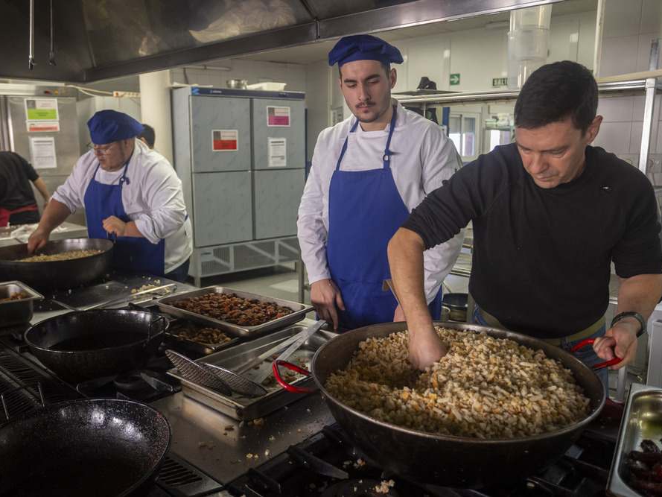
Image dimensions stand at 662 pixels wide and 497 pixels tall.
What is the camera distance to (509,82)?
12.5 feet

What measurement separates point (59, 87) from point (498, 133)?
5770 mm

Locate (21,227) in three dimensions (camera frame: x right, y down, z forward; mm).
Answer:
(-2538, -171, 4263)

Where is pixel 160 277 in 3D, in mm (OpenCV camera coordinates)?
(-890, 152, 2725)

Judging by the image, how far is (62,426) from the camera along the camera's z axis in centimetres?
106

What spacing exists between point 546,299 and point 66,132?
6.04 metres

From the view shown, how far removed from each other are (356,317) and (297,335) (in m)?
0.68

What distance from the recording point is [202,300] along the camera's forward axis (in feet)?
7.02

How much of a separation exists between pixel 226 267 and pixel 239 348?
4951mm

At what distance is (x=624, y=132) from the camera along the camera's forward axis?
12.3ft

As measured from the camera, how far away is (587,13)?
6.28 metres

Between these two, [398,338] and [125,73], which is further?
[125,73]

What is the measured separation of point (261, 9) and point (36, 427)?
1.35 meters

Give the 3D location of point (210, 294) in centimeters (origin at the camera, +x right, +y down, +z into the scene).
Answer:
(-52, 20, 225)

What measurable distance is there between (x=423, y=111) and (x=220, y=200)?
292cm

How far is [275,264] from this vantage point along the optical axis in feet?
22.8

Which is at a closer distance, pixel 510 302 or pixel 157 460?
pixel 157 460

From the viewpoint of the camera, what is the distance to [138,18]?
2049 mm

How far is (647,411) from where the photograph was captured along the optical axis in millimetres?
1151

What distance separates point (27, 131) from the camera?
5.84 metres

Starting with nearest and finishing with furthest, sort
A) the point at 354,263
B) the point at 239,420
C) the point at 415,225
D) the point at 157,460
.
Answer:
the point at 157,460
the point at 239,420
the point at 415,225
the point at 354,263

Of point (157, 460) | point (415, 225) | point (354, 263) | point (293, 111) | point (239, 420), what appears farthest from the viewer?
point (293, 111)

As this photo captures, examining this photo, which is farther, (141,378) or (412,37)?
(412,37)
